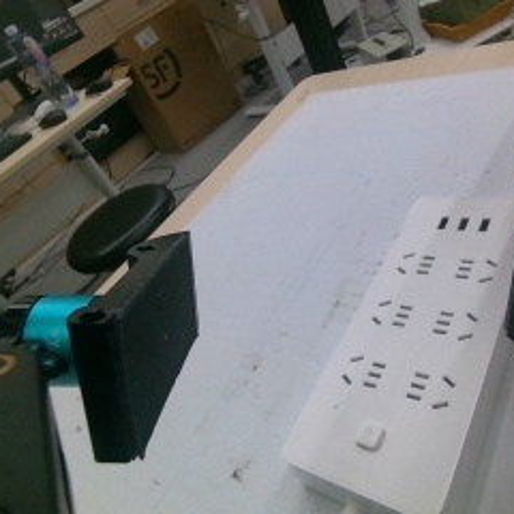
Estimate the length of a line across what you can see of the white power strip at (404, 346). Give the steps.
Real span: about 8.9 cm
Edges: (347, 331), (502, 374)
Span in pixels = sqrt((502 - 347)^2 + (374 - 331)^2) = 161 px
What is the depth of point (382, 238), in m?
0.38
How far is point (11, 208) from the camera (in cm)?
164.7
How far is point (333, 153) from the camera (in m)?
0.52
